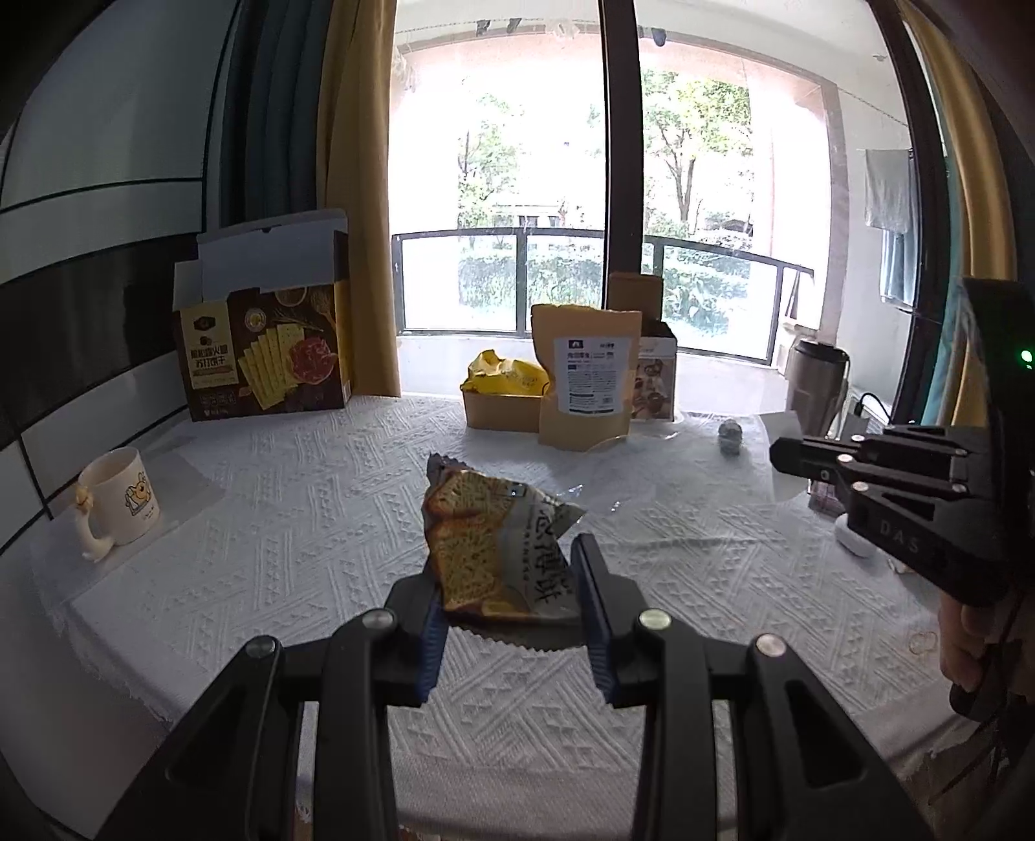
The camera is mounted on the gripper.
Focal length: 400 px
- Any idea how wide the snack wrapper at (497, 559) is in m? A rough figure will do. Number only.
= 0.04
- farther from camera: the snack wrapper at (497, 559) or the small carton at (260, 308)?
= small carton
